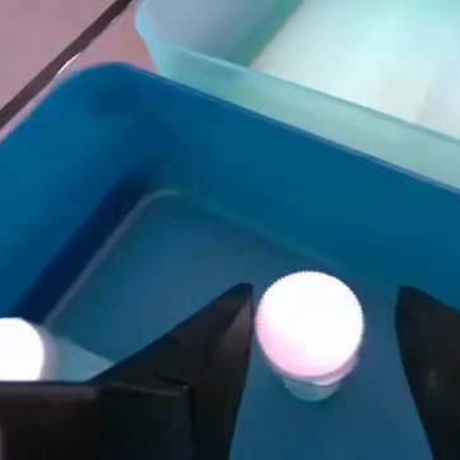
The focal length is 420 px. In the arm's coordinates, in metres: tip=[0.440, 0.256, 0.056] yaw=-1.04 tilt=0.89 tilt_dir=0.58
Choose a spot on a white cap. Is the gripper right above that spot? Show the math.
White cap: at (308, 311)
Where the gripper would land: (327, 306)
Gap right in the image: about -0.005 m
Gap up in the image: about -0.004 m
Image right, in the arm's axes = (cos(yaw), sin(yaw)) = (cos(-1.04), sin(-1.04)) = (0.506, -0.862)
Image up, in the arm's axes = (-sin(yaw), cos(yaw)) = (0.862, 0.506)
Move = gap right * image right + gap up * image up = -0.005 * (0.506, -0.862) + (-0.004) * (0.862, 0.506) = (-0.006, 0.002) m
New position = tip + move = (0.440, 0.256) + (-0.006, 0.002) = (0.434, 0.258) m
Distance to move = sqrt((-0.006)^2 + 0.002^2) = 0.006 m
Lined up (within 0.02 m)? 0.006 < 0.02, so yes
